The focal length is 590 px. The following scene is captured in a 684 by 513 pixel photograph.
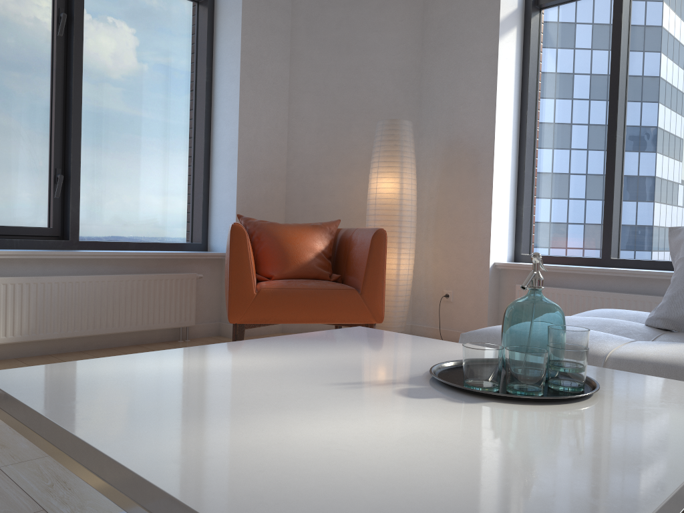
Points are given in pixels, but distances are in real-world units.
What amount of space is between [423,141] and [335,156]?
67 centimetres

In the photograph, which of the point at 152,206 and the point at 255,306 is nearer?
the point at 255,306

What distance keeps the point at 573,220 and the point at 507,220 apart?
0.44 metres

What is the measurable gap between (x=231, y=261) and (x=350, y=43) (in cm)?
220

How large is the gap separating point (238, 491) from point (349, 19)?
14.2ft

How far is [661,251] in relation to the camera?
3740 millimetres

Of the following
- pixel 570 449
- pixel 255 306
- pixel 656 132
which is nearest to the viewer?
pixel 570 449

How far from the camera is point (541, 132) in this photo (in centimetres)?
430

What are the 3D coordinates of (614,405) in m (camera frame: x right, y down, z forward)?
(0.48, 0.26, 1.05)

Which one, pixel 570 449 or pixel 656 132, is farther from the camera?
pixel 656 132

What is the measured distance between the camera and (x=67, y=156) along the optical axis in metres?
3.71

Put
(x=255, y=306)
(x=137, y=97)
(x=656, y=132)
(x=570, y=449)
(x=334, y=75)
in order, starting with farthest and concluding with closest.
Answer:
(x=334, y=75) > (x=137, y=97) > (x=656, y=132) > (x=255, y=306) > (x=570, y=449)

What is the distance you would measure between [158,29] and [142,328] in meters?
2.11

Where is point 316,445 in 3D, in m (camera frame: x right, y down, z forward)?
(-0.03, 0.25, 0.79)

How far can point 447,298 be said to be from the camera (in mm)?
4300

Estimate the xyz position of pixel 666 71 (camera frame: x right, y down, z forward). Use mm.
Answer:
(2040, -1166, 3727)

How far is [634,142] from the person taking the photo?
385 centimetres

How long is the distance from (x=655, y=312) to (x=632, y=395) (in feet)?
4.32

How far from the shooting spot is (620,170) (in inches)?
153

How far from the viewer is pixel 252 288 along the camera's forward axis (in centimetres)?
315

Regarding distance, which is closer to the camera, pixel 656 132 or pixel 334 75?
pixel 656 132

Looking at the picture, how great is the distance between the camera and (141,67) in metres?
4.10

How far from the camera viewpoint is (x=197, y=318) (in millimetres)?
4149
